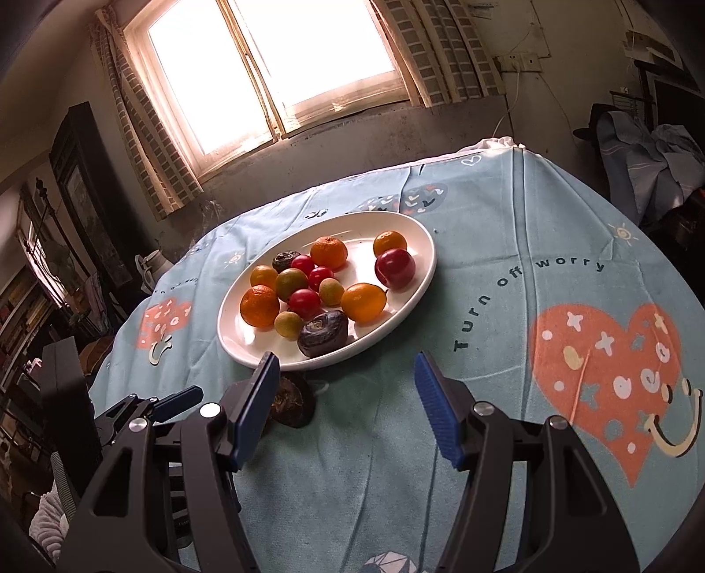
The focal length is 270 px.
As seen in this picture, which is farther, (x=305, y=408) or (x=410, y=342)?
(x=410, y=342)

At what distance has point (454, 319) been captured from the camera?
0.21 m

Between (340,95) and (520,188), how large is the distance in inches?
33.68

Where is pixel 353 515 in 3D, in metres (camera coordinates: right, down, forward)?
(0.002, 0.139, 0.122)

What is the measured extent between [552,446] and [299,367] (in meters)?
0.17

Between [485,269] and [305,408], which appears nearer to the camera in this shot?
[305,408]

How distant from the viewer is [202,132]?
1.04 m

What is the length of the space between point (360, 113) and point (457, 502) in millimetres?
1104

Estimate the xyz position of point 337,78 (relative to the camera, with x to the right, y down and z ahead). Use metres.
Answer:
(-0.046, -0.802, 0.807)

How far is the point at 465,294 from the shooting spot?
219 millimetres

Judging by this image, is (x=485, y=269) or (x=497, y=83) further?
(x=497, y=83)

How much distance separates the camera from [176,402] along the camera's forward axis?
18.5 centimetres

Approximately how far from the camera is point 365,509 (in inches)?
4.86

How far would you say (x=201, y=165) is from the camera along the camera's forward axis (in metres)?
1.09

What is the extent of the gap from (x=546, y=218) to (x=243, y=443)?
1.092 ft

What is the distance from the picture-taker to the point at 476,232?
270 mm

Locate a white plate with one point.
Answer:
[425, 260]

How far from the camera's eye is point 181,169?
97.2 centimetres
